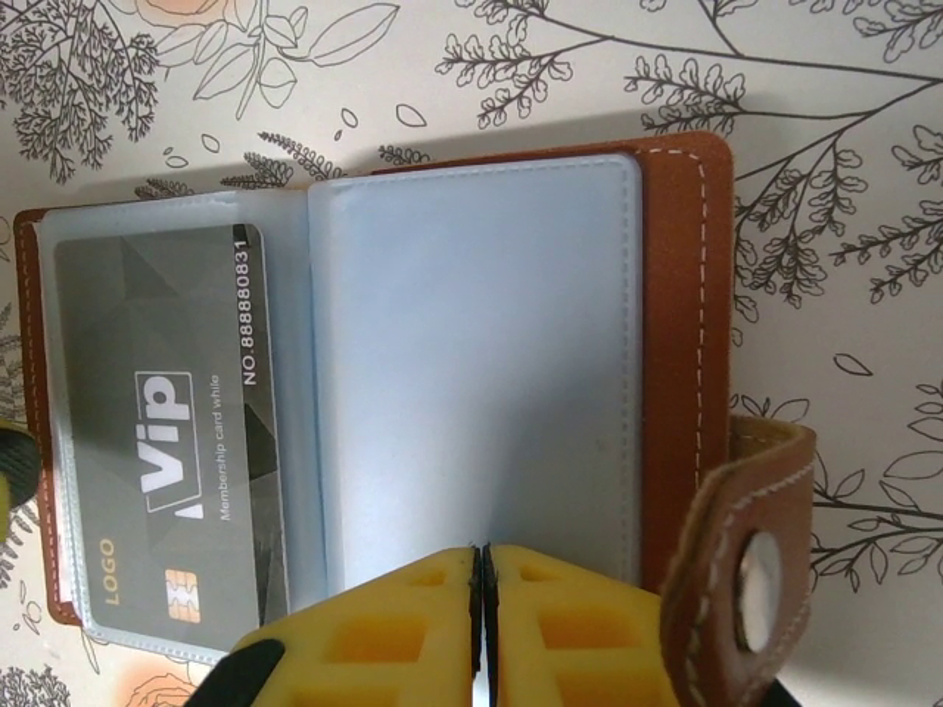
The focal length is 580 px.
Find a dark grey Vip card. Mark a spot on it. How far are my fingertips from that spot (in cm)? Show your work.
Where the fingertips would meet: pixel (483, 572), depth ≈ 9.3 cm
Dark grey Vip card: pixel (165, 320), depth ≈ 11.4 cm
Forward = object depth - fingertip depth = 11.4 - 9.3 = 2.1 cm
Right of the fingertips ≈ -6.3 cm
Down from the fingertips ≈ -4.2 cm
Distance = √(forward² + right² + down²) = √(2.1² + (-6.3)² + (-4.2)²) = 7.9 cm
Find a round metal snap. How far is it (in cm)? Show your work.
Location: (761, 560)
Edges: (758, 532), (758, 651)
Size in the image = 651 - 532 = 119 px
Actual size ≈ 1.1 cm
Depth = focal length · actual size / size in the image = 580 · 1.1 / 119 = 5.4 cm
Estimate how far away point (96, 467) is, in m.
0.124
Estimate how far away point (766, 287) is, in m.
0.091
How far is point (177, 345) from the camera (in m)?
0.114
